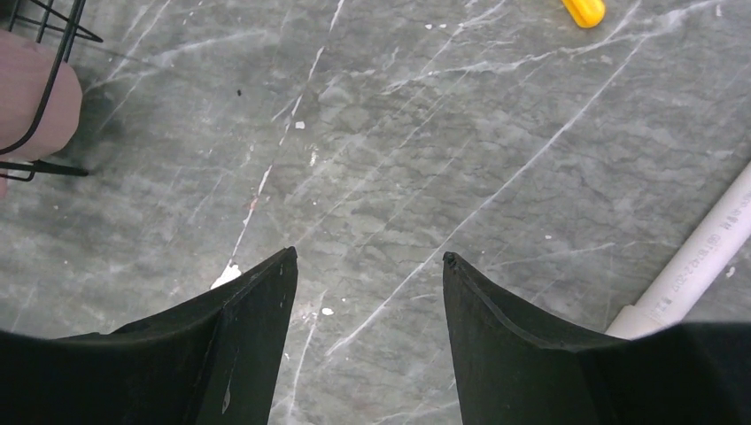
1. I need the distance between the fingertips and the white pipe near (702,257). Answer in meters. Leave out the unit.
0.235
